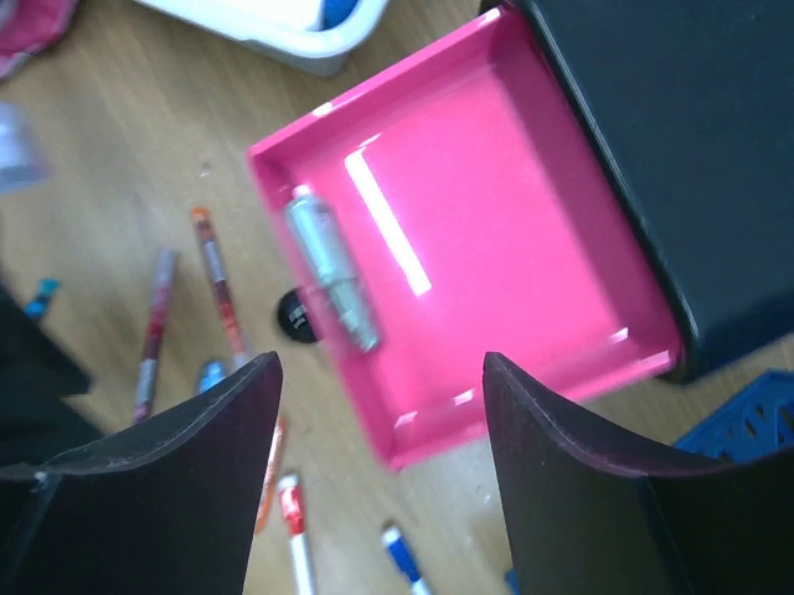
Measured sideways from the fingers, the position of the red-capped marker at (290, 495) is 7.1 cm to the left.
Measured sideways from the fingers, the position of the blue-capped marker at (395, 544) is 0.2 cm to the right.
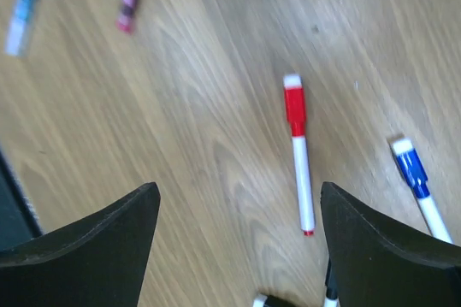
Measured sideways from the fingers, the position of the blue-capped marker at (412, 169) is 10.8 cm to the right.
